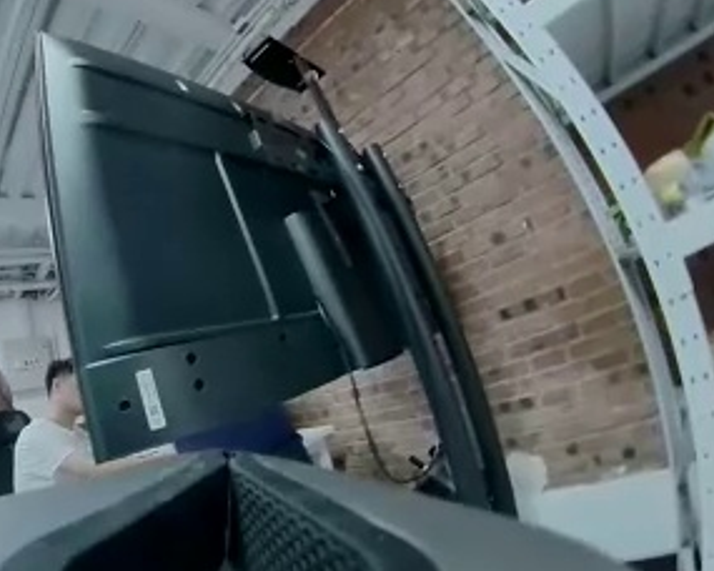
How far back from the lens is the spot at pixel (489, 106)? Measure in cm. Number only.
125
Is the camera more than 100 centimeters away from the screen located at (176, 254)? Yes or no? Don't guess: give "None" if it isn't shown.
no
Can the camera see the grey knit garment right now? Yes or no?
no
